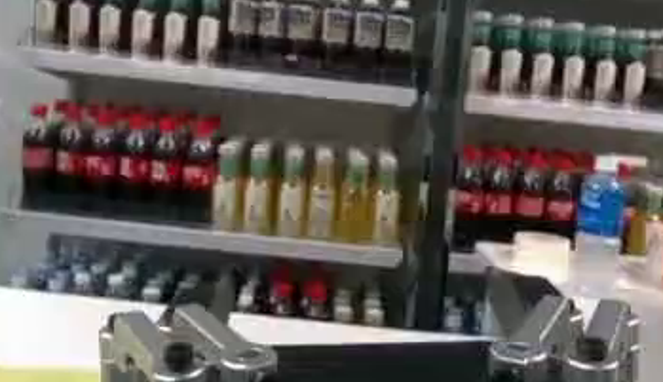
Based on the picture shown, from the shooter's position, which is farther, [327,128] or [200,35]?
[327,128]

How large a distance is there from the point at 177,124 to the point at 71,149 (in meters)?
0.235

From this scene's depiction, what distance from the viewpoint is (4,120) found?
137.7 cm

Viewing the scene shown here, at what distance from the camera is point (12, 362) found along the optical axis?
0.523 meters

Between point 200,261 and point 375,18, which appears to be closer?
point 375,18

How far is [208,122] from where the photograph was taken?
4.790 ft

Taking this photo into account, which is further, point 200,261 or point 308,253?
point 200,261

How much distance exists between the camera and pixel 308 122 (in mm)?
1705

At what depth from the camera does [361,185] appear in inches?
55.49

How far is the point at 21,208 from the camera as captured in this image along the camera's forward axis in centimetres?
142.6

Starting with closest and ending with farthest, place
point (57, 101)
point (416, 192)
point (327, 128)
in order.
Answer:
point (416, 192) → point (57, 101) → point (327, 128)

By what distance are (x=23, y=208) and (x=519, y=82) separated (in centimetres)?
115.9

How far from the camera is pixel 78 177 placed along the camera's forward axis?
4.612 ft

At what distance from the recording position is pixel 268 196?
1.410 metres

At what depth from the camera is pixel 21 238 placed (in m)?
1.527

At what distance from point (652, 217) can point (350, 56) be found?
2.555 ft

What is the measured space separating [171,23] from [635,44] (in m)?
1.055

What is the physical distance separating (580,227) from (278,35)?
0.793 metres

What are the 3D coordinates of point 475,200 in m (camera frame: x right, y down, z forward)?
(0.324, 0.020, 1.404)

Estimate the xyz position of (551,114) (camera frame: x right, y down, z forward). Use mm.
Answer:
(496, -171, 1393)

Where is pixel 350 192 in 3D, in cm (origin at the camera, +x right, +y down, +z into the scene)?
(4.3, 0.3, 141.1)

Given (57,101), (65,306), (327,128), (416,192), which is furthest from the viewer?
(327,128)

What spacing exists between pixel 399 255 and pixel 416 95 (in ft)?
1.163
